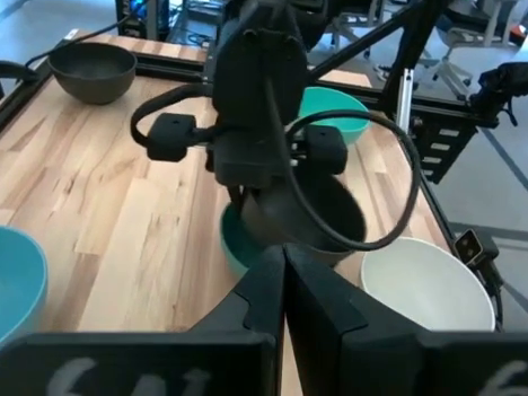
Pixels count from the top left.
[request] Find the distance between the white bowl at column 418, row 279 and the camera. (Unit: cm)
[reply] It's roughly 46.6 centimetres from the lens.
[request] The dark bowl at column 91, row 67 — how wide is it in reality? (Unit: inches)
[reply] 5.2 inches wide.
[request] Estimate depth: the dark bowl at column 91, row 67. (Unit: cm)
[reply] Somewhere near 71.0 centimetres.
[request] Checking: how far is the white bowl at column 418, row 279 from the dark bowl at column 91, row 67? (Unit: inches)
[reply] Somewhere around 26.7 inches.
